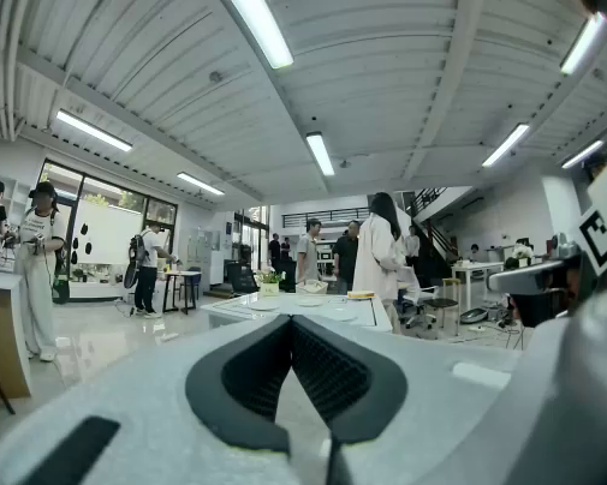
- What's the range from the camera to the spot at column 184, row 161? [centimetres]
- Approximately 283.2 centimetres
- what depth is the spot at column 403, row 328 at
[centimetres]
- Approximately 236.7 centimetres
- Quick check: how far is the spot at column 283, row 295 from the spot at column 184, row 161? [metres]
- Approximately 3.309 metres
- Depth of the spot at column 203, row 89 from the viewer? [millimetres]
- Approximately 1450 millimetres
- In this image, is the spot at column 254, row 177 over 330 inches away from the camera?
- No
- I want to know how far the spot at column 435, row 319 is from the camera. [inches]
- Approximately 93.3 inches
